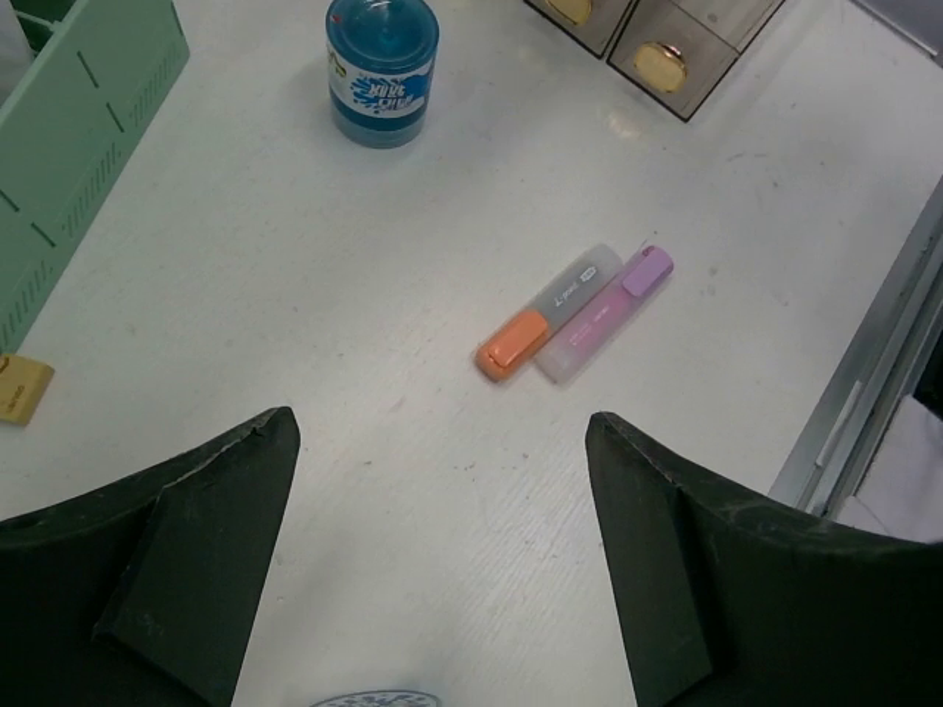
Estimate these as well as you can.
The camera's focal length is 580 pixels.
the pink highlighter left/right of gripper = right
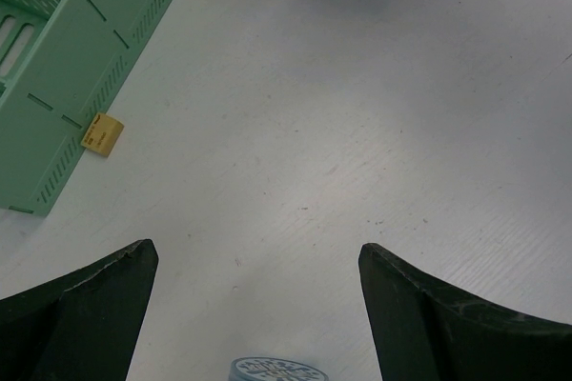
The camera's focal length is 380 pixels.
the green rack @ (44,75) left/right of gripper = left
